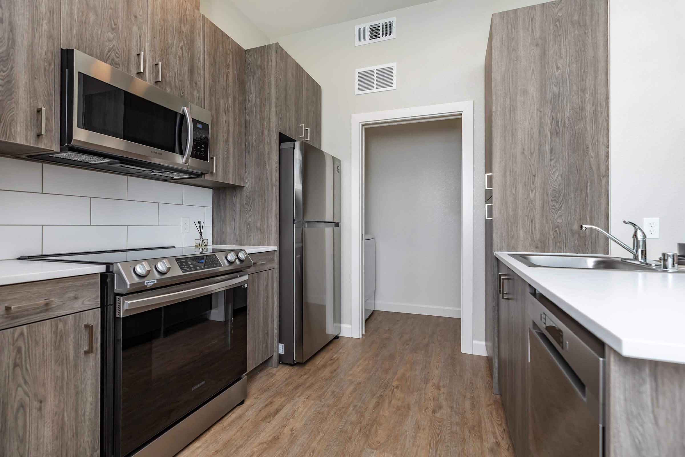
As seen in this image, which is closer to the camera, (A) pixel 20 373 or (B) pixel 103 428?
(A) pixel 20 373

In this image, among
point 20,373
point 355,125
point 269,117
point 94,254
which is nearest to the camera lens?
point 20,373

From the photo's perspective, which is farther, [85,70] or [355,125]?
[355,125]

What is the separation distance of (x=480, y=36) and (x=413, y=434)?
3000mm

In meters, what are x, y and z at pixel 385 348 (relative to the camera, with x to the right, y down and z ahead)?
(0.37, 1.03, 2.93)

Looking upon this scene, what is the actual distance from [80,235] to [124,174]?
1.38 feet

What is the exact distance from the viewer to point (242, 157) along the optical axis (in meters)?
2.52

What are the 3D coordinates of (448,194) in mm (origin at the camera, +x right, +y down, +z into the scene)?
(1241, -403, 3998)

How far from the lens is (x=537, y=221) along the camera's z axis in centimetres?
212

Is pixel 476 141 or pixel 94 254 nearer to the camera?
pixel 94 254

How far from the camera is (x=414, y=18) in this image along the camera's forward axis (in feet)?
10.0

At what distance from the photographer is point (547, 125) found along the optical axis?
2.11m

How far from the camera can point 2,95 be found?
121 centimetres

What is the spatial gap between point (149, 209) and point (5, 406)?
4.36 ft

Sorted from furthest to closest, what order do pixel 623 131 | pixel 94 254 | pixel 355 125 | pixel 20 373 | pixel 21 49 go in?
pixel 355 125 > pixel 623 131 > pixel 94 254 > pixel 21 49 > pixel 20 373

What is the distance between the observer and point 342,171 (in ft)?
10.6

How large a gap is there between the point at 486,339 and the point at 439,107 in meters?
1.94

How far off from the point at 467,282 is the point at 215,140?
220 cm

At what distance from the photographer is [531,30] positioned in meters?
2.13

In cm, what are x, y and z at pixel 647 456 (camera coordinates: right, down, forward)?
(49, 37, 55)

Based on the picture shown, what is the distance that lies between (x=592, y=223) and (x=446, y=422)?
4.70ft

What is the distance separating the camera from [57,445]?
1146 millimetres

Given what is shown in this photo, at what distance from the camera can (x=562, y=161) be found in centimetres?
208
